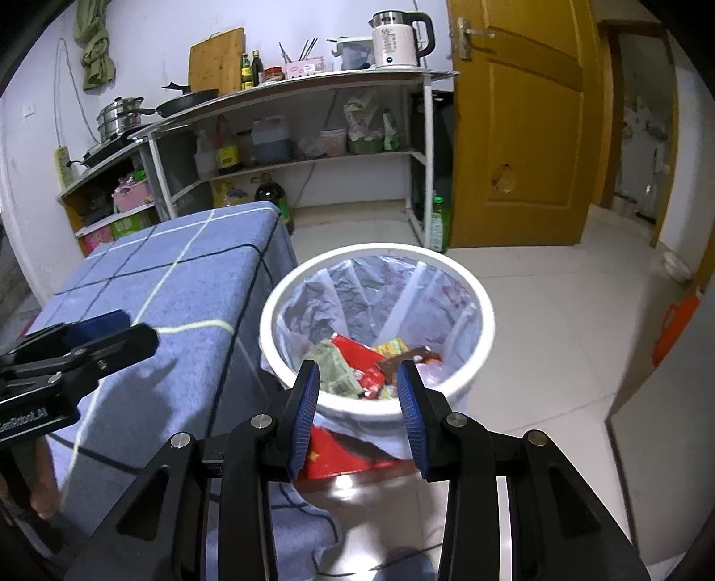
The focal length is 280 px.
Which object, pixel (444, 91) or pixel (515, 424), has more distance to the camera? pixel (444, 91)
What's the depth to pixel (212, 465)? 6.2 cm
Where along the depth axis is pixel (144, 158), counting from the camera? 68.9 cm
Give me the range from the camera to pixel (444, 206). 99.5 cm
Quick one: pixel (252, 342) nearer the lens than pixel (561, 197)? yes
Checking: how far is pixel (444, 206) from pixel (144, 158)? 118.3 cm
